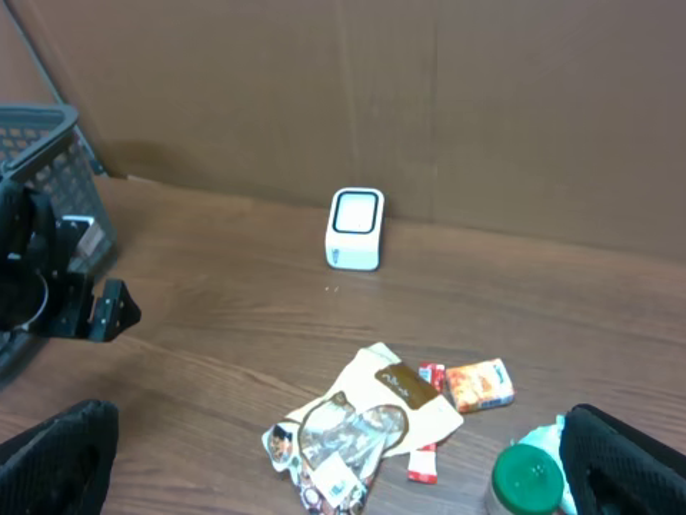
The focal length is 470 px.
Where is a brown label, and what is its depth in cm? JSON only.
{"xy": [398, 376], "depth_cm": 60.6}
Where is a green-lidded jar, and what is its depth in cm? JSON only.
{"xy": [528, 479], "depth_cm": 44.8}
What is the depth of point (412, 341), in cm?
68.0
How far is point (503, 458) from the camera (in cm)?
46.6
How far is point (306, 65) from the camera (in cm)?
73.7
